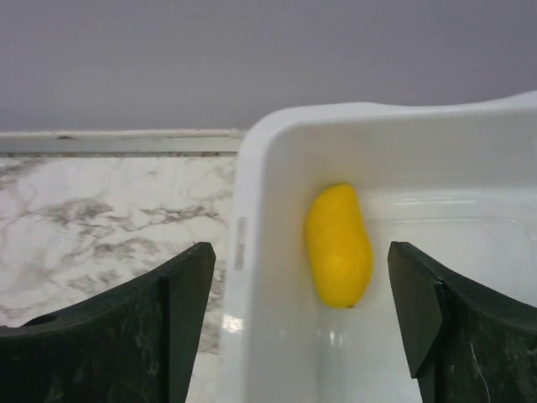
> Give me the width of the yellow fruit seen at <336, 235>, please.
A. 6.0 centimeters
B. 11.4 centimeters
A
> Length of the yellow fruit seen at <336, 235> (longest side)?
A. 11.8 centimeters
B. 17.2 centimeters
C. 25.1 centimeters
A
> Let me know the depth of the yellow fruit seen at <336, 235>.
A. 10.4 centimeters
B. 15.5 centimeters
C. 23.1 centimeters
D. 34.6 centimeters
D
